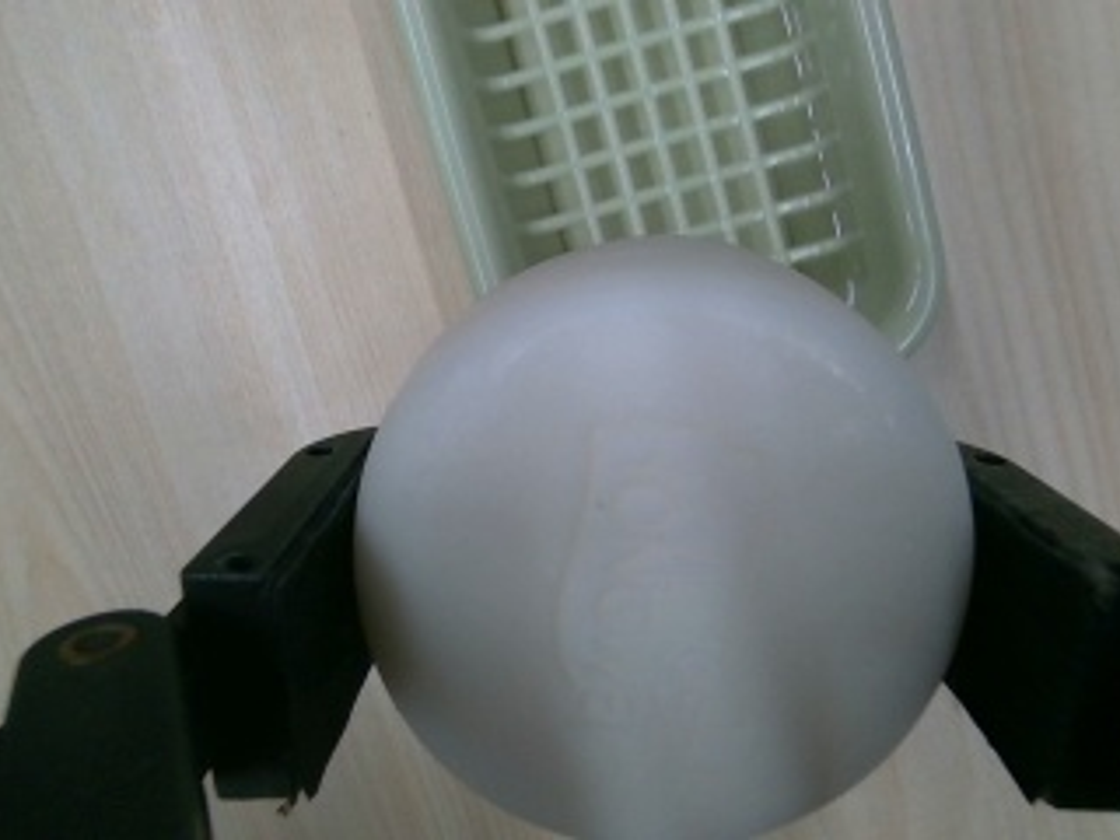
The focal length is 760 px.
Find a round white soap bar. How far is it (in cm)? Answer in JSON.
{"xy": [663, 519], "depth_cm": 6.8}
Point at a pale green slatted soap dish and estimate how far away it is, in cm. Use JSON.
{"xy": [642, 117], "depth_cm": 16.4}
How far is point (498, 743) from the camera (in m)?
0.075
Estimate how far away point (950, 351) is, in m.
0.174
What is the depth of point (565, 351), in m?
0.068
